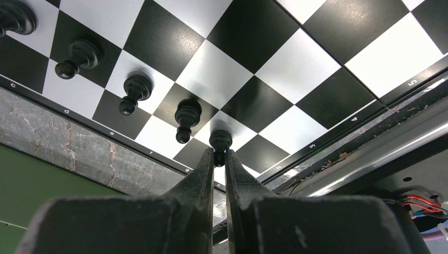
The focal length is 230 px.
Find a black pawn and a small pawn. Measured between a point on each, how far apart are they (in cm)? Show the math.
Black pawn: pixel (137, 83), depth ≈ 12.6 cm
Small pawn: pixel (84, 58), depth ≈ 11.4 cm
Offset in the image plane ≈ 2.4 cm
Depth offset = 12.6 - 11.4 = 1.2 cm
Straight-line distance = sqrt(offset in the image plane^2 + depth offset^2) = sqrt(2.4^2 + 1.2^2) = 2.7 cm
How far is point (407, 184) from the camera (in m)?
0.19
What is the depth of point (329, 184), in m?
0.21
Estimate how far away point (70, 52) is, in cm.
11.8
